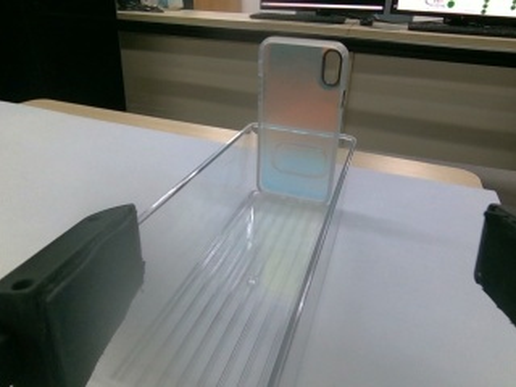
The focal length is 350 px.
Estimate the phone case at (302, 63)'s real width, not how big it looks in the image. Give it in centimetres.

7.3 centimeters

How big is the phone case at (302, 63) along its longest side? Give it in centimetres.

14.1 centimeters

